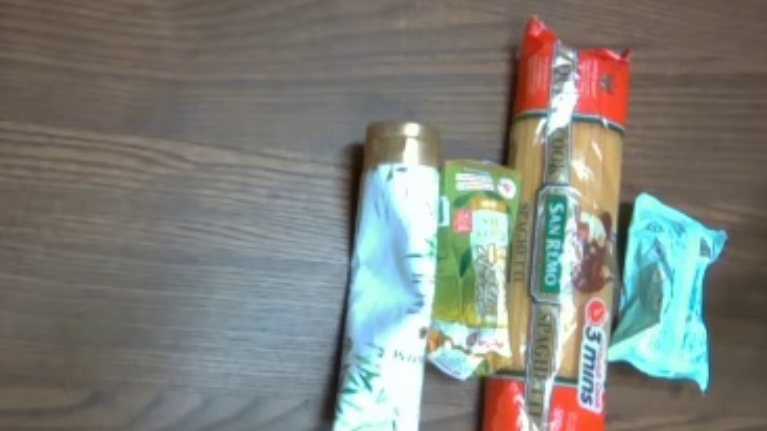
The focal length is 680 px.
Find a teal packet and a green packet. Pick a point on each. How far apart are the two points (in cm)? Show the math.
Teal packet: at (659, 339), depth: about 46.6 cm
Green packet: at (469, 348), depth: about 42.8 cm
Difference in the image plane: about 13.9 cm
Depth difference = 46.6 - 42.8 = 3.8 cm
Distance = sqrt(difference in the image plane^2 + depth difference^2) = sqrt(13.9^2 + 3.8^2) = 14.4 cm
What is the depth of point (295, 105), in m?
0.459
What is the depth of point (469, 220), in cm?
43.0
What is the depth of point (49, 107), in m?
0.426
